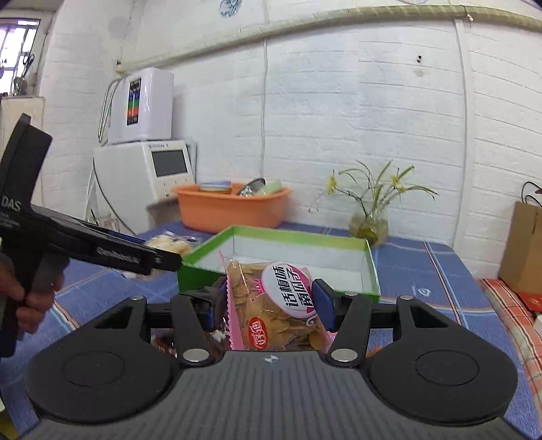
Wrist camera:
[request] Looking at this photo, would you say the spot at (189, 24) is nearer to the camera than the spot at (239, 257)?
[reply] no
[request] Give me the depth of the spot at (198, 23).
[reply] It's about 82.2 centimetres away.
[request] Depth reading at the spot at (171, 19)?
[reply] Its depth is about 86.8 centimetres.
[request] Could you check if the spot at (215, 250) is closer to the camera than 60 centimetres?
[reply] yes
[request] What's the as-the-crow-flies distance from the spot at (171, 19) to the spot at (200, 57)?
[reply] Looks like 36.4 centimetres.
[request] If you measured straight from the spot at (189, 24) to the spot at (215, 250) with a ruler, what would you get?
[reply] Roughly 104.1 centimetres.
[request] I'd like the distance from the camera to the spot at (283, 118).
[reply] It's 79.0 centimetres away.
[request] I need to know if the spot at (200, 57) is closer than 43 centimetres to the camera.
[reply] no
